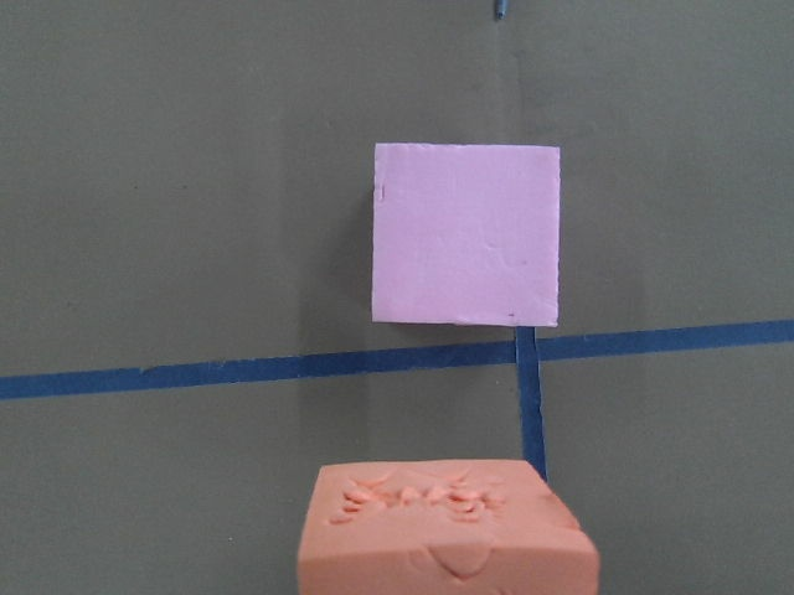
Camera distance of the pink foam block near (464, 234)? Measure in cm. 19.0
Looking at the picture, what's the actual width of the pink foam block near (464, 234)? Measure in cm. 6.1
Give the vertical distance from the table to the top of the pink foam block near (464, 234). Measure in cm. 5.9
